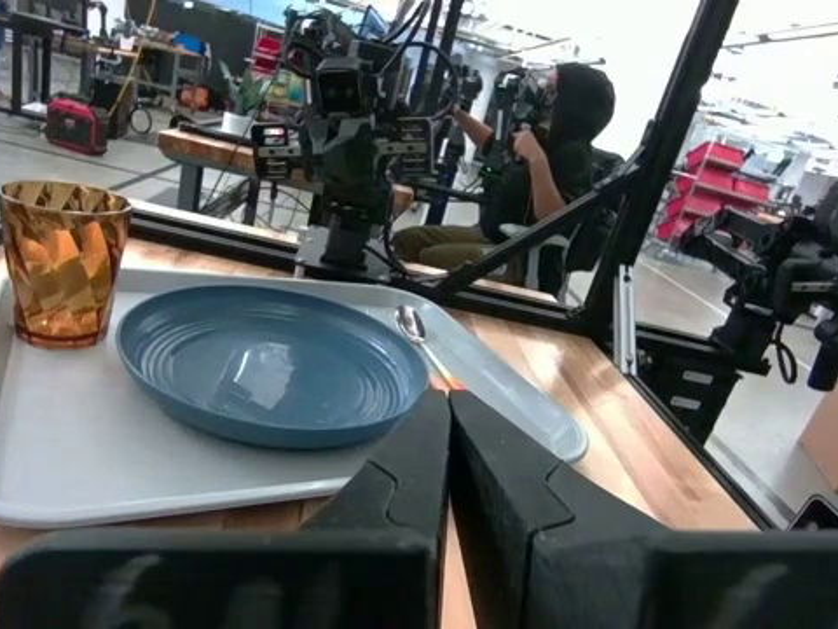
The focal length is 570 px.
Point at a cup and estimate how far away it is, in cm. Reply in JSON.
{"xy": [65, 219], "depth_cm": 40.6}
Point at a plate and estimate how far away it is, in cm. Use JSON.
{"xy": [274, 367], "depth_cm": 49.8}
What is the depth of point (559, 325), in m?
0.802
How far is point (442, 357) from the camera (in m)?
0.607
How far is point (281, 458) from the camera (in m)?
0.385
